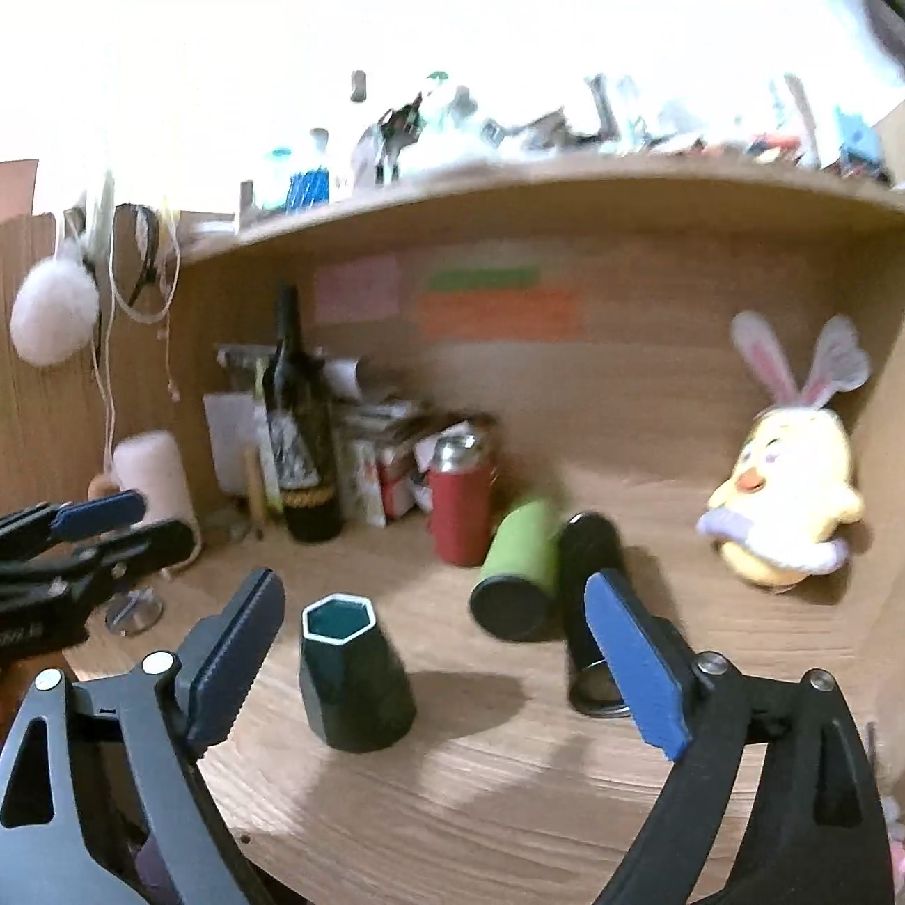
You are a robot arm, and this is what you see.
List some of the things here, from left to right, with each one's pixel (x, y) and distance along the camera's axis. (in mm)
- dark wine bottle: [295, 392], 438 mm
- black cylindrical tumbler: [356, 689], 215 mm
- pink sticky note: [362, 289], 567 mm
- green paper strip: [459, 280], 503 mm
- red thermos: [460, 475], 397 mm
- green cylindrical tumbler: [513, 599], 308 mm
- orange paper strip: [533, 315], 479 mm
- black cylindrical tumbler: [589, 544], 345 mm

